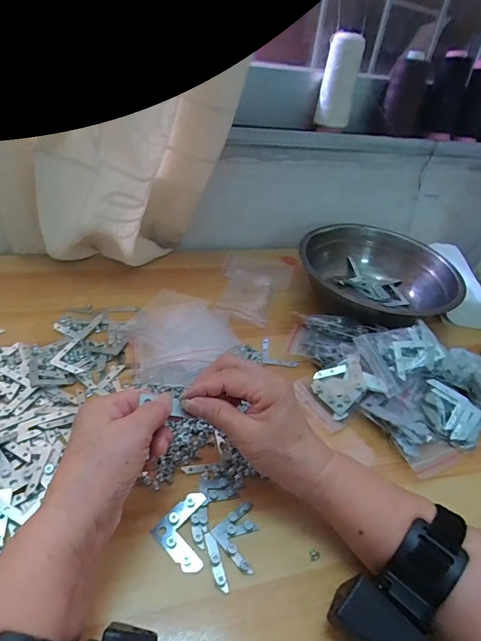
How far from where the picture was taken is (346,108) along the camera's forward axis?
59.2cm

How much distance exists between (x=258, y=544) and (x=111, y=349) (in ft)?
0.821

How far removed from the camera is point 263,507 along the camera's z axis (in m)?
0.345

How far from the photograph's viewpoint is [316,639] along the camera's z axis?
0.275 metres

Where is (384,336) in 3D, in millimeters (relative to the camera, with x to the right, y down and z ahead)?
(155, 17, 448)

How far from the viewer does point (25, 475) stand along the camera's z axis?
0.335 metres

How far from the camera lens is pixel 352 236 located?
0.612 meters

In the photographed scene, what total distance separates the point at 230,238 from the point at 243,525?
1.415 feet

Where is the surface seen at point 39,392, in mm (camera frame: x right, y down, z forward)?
(-194, 69, 402)

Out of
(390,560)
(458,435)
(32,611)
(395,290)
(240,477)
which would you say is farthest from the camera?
(395,290)

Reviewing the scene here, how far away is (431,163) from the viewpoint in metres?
0.648

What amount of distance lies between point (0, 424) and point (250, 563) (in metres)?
0.245

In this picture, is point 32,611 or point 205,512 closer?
point 32,611

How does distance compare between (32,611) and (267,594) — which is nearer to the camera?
(32,611)

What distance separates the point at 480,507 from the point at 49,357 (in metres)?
0.441

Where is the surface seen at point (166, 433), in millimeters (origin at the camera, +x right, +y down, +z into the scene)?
(-54, 82, 304)

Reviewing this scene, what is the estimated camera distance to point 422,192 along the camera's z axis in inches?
26.97

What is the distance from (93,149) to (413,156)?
0.467 m

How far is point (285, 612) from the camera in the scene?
289mm

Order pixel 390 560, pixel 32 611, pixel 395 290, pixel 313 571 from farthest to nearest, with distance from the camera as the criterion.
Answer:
pixel 395 290 → pixel 313 571 → pixel 390 560 → pixel 32 611

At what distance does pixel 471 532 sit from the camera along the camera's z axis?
27.9 cm

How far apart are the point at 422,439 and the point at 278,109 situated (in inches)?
21.47

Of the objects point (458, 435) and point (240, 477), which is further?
point (458, 435)
